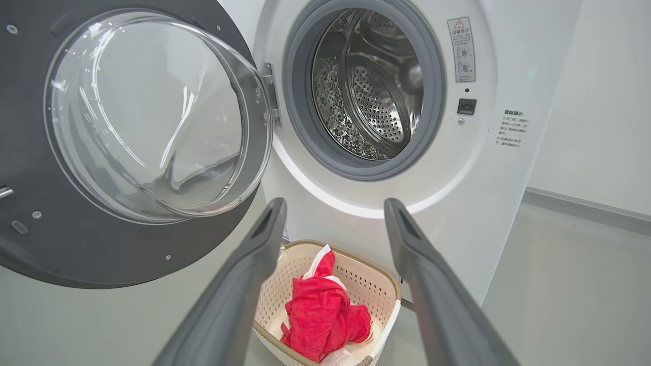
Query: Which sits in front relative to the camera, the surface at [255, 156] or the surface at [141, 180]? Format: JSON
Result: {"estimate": "surface at [141, 180]"}
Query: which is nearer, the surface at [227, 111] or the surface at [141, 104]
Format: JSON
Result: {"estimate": "surface at [141, 104]"}
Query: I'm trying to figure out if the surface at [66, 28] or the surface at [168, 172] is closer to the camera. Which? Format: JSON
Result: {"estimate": "surface at [66, 28]"}
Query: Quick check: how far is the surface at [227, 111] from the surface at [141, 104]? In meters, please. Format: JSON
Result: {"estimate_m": 0.117}
